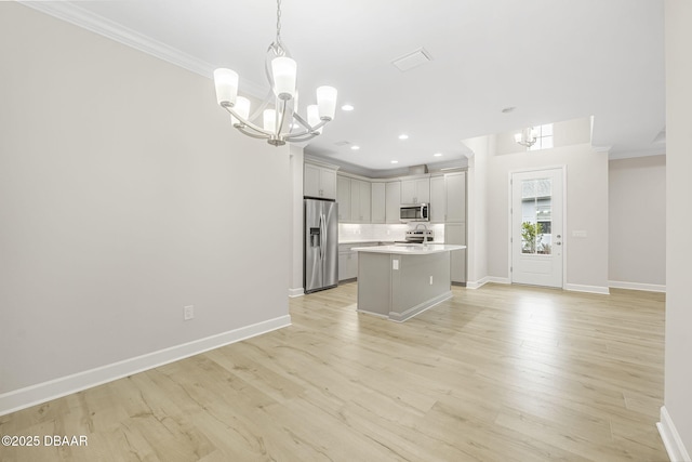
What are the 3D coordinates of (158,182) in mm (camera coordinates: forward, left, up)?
(2510, 1639, 425)

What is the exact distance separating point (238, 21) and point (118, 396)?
9.49 feet

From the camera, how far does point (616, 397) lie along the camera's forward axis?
2057 mm

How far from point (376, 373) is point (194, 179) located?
95.1 inches

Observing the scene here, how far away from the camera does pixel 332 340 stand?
3.12m

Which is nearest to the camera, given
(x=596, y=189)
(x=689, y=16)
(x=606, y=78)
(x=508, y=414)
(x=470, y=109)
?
(x=689, y=16)

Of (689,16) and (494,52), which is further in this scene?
(494,52)

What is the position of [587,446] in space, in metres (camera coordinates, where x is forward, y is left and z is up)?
(1.58, -1.33, -1.18)

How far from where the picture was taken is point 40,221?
198 centimetres

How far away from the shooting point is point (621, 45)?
2402 millimetres

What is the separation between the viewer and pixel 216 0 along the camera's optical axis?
1984 mm

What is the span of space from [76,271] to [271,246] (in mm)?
1697

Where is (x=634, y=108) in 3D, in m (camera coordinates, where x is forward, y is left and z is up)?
(3.65, -3.66, 1.55)

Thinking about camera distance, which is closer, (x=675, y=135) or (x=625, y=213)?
(x=675, y=135)

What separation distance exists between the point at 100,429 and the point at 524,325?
13.8 ft

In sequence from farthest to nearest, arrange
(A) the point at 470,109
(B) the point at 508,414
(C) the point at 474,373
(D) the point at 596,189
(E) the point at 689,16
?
1. (D) the point at 596,189
2. (A) the point at 470,109
3. (C) the point at 474,373
4. (B) the point at 508,414
5. (E) the point at 689,16

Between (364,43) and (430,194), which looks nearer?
(364,43)

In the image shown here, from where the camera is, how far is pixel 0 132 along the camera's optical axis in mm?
1840

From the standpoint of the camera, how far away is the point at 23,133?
192 cm

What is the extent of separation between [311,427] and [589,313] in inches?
176

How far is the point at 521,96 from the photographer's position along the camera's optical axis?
10.9ft

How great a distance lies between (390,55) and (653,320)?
4783 millimetres

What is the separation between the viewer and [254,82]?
3066 mm
